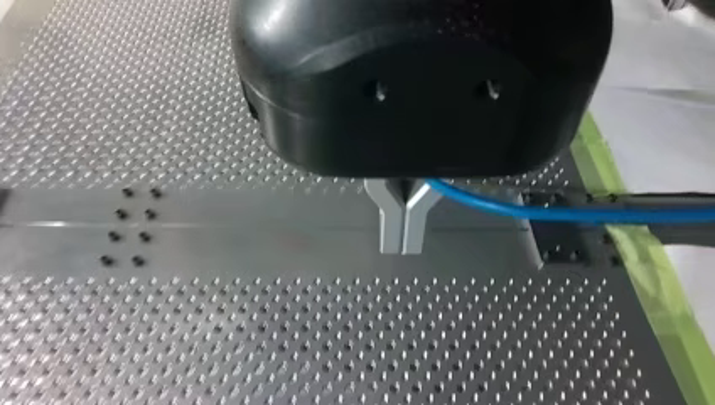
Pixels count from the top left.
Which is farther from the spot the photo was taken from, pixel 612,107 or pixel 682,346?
Pixel 612,107.
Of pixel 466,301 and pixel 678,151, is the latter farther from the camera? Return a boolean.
True
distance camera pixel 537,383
Approximately 46.6 centimeters.
